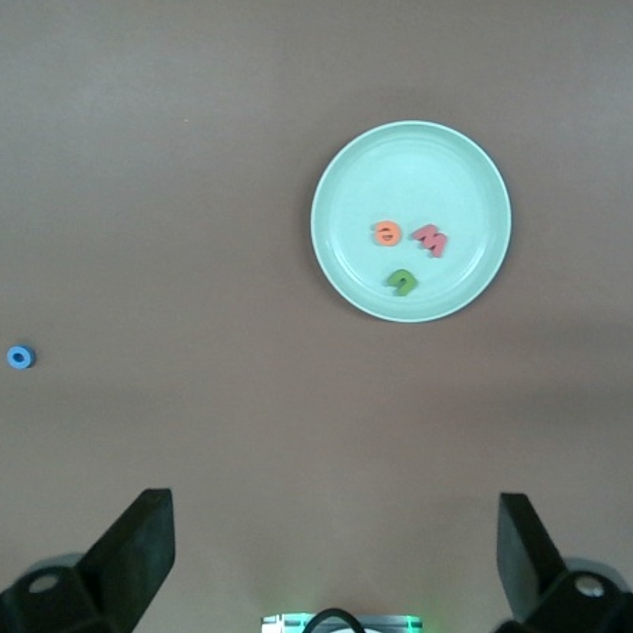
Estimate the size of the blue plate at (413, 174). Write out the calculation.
Real size ≈ 20.0 cm
Opposite edges: (411, 121), (411, 321)
Size in the image = 321 - 121 = 200 px
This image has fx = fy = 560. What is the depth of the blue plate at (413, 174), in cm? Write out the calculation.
Depth = focal length * real size / size in the image = 560 * 20.0 / 200 = 56.0 cm
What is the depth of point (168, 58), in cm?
53.5
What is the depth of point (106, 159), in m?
0.554
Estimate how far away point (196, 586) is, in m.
0.667
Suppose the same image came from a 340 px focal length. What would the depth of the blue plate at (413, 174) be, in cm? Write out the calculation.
Depth = focal length * real size / size in the image = 340 * 20.0 / 200 = 34.0 cm
